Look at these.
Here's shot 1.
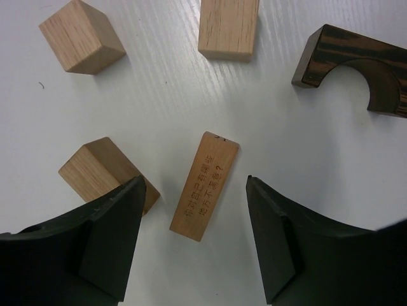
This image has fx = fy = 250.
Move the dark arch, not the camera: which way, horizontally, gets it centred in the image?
Left.
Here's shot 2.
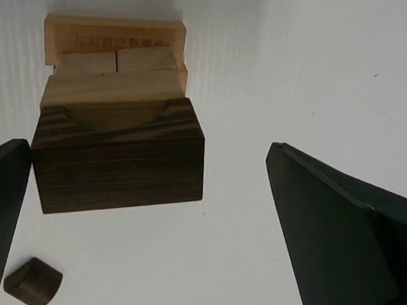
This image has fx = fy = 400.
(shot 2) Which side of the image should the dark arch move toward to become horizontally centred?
Right.
